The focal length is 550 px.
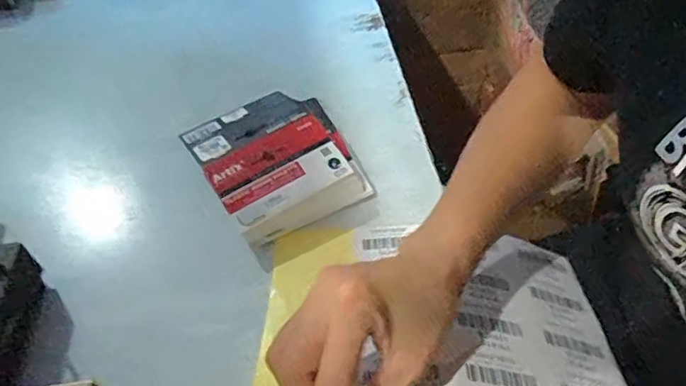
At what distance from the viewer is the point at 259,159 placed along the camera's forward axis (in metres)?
0.44

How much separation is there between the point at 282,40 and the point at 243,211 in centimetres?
35.8

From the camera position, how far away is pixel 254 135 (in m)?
0.45

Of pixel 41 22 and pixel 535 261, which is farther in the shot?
pixel 41 22

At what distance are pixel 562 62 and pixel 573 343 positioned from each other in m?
0.19

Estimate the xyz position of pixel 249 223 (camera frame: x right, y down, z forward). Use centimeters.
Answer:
(-7.0, 2.3, 41.4)

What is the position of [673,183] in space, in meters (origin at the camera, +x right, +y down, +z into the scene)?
(0.147, -0.004, 0.244)

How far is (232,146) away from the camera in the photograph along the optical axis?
0.45 m

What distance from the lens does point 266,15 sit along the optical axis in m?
0.72

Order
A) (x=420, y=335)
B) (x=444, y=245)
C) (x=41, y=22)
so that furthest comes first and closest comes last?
1. (x=41, y=22)
2. (x=444, y=245)
3. (x=420, y=335)

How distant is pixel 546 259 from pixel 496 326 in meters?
0.10

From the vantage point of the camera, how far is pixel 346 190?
0.44m

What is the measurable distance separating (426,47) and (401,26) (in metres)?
0.07

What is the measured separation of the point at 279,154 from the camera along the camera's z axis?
44.0 cm

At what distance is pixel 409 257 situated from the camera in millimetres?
310

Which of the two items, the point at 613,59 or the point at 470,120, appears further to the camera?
the point at 470,120

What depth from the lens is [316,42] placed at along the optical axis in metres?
0.68

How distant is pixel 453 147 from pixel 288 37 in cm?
46.5

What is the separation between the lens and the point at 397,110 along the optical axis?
1.721 ft

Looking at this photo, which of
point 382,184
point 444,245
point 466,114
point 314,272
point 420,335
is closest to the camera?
point 420,335

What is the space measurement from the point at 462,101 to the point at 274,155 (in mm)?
667

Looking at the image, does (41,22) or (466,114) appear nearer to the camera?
(41,22)

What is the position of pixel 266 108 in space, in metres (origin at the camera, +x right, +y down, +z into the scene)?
(-0.067, -0.073, 0.480)
